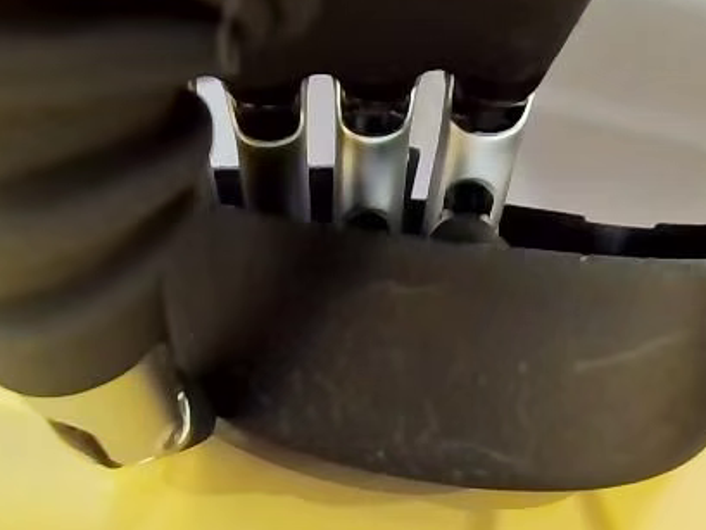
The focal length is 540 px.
Input: Under 64 millimetres from the camera, point (420, 16)?
Output: nope
Input: Depth reading at point (655, 273)? Report lengths in millimeters.
Output: That's 92 millimetres.
Input: camera to point (479, 80) distance pls
Report lengths in millimeters.
Output: That's 96 millimetres.
Input: Between point (420, 16) and point (80, 430), what's the distance? Report lengths in millimeters.
Output: approx 84 millimetres
